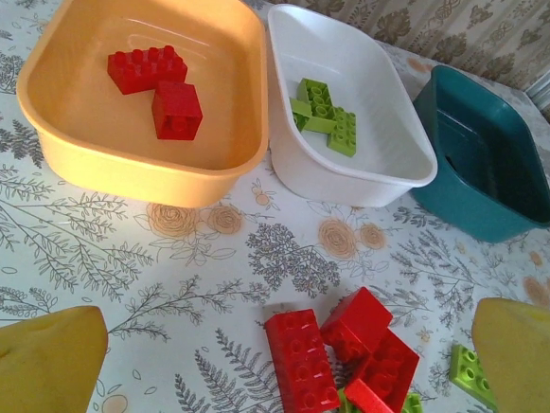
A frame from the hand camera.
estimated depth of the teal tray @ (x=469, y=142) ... 55.2 centimeters
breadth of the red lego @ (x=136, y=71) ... 3.6 centimeters
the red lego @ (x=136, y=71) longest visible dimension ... 6.5 centimeters
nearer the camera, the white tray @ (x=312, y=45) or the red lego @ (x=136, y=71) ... The red lego
